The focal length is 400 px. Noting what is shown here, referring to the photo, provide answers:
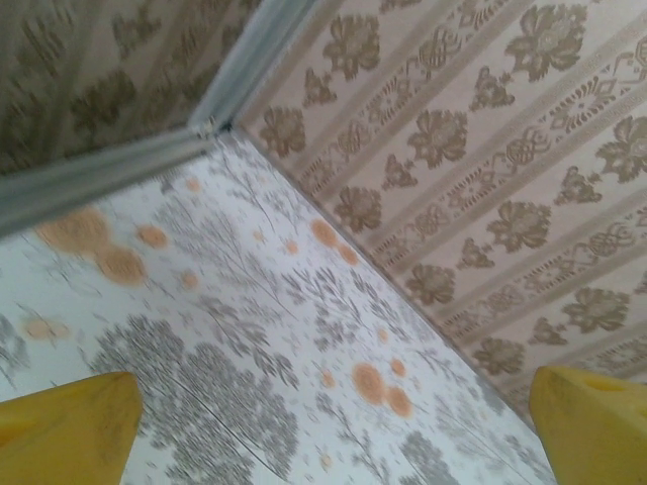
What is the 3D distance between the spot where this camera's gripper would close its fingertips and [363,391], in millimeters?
295

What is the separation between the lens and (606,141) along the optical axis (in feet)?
1.291

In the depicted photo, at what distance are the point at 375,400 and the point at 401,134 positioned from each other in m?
0.294

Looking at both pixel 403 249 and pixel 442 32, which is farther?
pixel 403 249

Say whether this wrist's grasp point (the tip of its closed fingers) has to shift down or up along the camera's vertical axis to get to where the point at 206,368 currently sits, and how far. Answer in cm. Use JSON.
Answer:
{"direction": "down", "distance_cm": 5.5}

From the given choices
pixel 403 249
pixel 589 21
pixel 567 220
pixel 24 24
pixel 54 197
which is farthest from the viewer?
pixel 403 249

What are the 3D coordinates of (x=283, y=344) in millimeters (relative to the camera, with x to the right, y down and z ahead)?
(-37, 87, 339)

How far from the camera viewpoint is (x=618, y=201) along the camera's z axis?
16.26 inches

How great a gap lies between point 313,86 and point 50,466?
46.6 centimetres

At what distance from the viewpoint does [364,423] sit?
34.5 cm

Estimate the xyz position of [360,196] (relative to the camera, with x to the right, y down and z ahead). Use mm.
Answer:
(44, -61, 515)

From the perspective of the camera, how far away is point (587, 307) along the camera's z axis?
472 mm

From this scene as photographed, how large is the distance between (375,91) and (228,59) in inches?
6.76

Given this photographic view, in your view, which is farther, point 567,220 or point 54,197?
point 567,220

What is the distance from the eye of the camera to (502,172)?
44.0 centimetres

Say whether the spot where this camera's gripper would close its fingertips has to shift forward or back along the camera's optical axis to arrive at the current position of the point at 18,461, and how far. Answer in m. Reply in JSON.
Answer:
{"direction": "back", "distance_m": 0.034}

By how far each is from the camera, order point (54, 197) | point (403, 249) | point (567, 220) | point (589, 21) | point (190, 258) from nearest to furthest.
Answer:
point (54, 197), point (190, 258), point (589, 21), point (567, 220), point (403, 249)

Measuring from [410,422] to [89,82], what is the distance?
0.412m

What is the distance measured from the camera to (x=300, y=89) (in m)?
0.480

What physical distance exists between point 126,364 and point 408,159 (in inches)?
14.31

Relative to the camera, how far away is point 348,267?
470 mm

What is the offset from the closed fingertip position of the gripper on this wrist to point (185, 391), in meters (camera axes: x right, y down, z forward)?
(-0.096, 0.065, 0.168)

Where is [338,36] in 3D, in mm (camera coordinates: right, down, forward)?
(13, -231, 437)

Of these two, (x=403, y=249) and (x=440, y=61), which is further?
(x=403, y=249)

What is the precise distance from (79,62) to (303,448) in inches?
12.89

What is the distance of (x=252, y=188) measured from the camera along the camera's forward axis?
0.437 metres

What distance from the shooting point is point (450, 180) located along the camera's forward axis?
1.525 ft
